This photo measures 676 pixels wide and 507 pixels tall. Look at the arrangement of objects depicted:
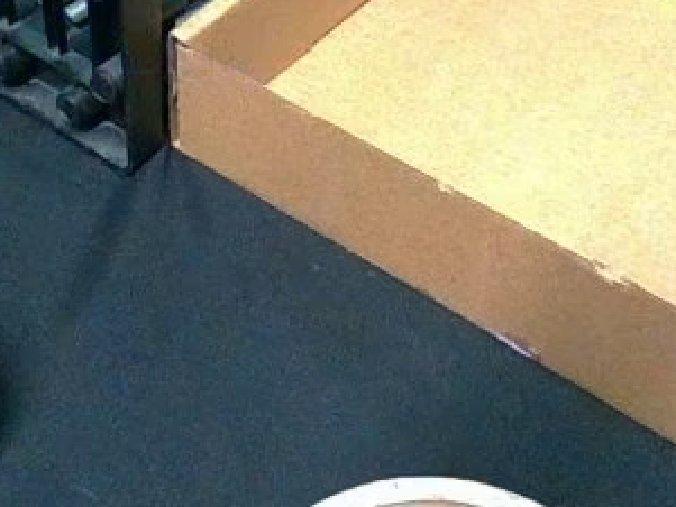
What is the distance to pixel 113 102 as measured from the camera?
0.805 ft

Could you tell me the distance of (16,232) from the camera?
0.239m

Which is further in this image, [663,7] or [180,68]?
[663,7]

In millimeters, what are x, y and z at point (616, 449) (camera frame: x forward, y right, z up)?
(214, 65, -46)

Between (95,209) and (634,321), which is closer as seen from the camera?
(634,321)

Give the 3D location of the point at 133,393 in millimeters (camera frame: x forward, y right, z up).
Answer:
(208, -49, -34)

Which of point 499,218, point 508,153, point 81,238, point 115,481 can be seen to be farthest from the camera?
point 508,153

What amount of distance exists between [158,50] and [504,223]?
4.06 inches

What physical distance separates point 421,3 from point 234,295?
0.495 ft

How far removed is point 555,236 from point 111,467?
5.61 inches

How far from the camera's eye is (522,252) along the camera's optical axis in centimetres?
21.3

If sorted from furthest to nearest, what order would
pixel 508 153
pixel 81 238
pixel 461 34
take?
pixel 461 34, pixel 508 153, pixel 81 238

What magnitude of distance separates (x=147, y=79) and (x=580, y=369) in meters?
0.135

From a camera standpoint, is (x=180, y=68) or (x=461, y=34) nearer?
(x=180, y=68)

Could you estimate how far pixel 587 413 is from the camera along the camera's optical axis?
0.220 meters

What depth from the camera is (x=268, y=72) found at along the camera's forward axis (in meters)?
0.292

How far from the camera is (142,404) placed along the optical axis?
0.206m

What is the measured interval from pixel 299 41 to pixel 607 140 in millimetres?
102

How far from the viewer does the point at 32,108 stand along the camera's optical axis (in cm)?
26.8

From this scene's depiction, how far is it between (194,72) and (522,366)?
4.59 inches

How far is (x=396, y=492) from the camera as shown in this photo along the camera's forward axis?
18.8 centimetres

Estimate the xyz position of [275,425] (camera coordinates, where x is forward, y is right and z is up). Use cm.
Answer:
(20.7, -1.5, -4.1)

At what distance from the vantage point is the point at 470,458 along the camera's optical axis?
20.7 centimetres
